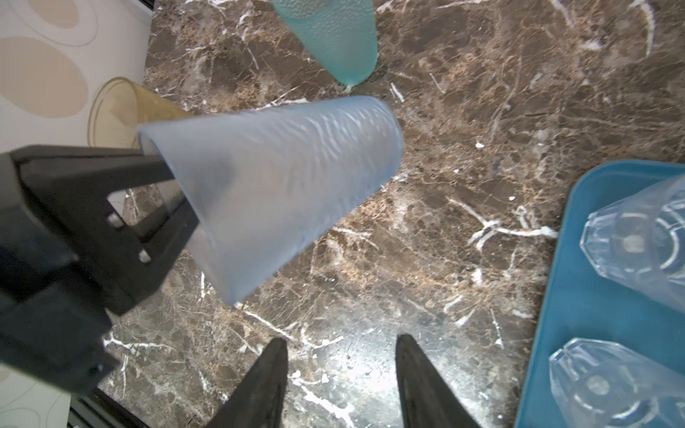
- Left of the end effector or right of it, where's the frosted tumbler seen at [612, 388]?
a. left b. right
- b
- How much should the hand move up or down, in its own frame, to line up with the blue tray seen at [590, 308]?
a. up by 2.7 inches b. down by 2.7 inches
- b
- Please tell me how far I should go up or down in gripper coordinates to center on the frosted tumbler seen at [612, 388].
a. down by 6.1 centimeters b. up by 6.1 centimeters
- a
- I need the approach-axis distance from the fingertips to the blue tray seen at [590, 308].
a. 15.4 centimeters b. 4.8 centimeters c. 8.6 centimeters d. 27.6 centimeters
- c
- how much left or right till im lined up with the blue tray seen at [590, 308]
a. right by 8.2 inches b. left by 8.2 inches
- a
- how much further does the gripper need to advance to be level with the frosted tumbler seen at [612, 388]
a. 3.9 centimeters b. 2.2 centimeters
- b
